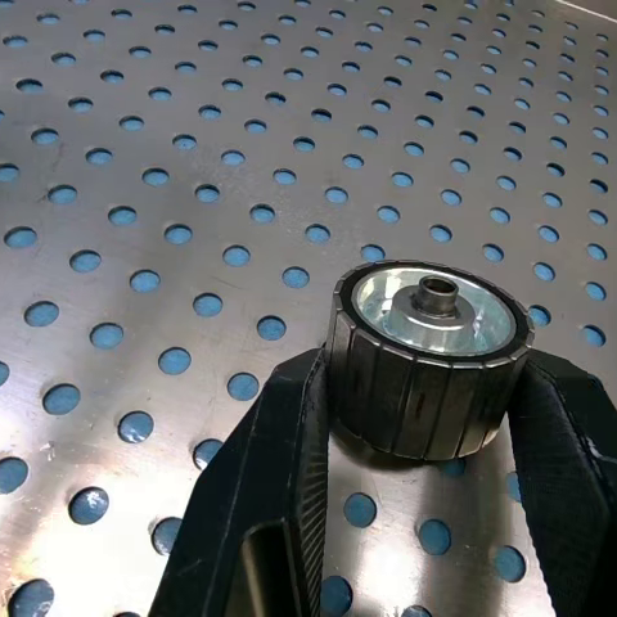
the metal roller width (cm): 4
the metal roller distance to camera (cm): 8
